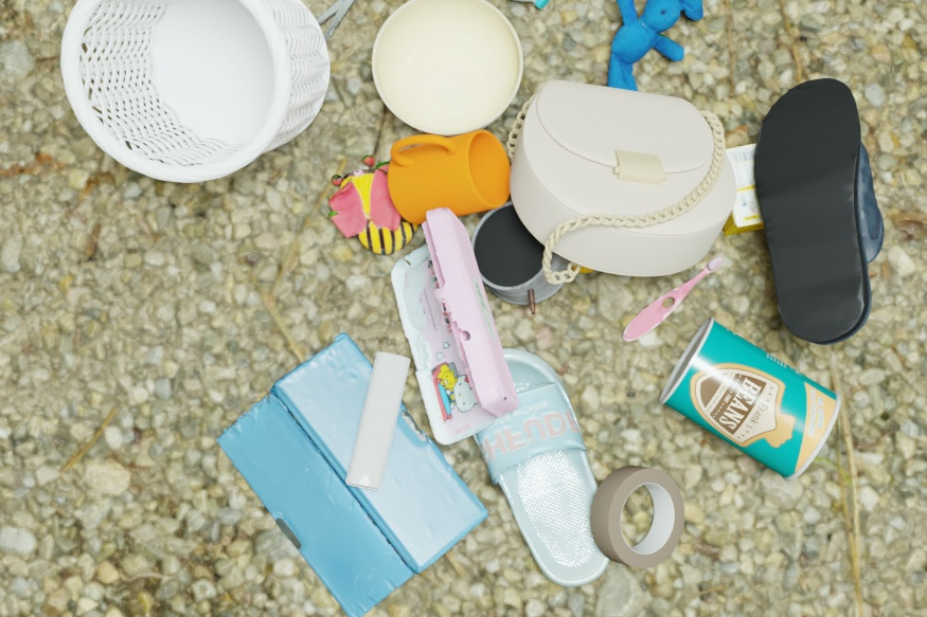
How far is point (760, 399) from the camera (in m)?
0.898
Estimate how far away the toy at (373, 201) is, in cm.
99.2
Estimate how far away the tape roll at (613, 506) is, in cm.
93.5
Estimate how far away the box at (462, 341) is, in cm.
92.3
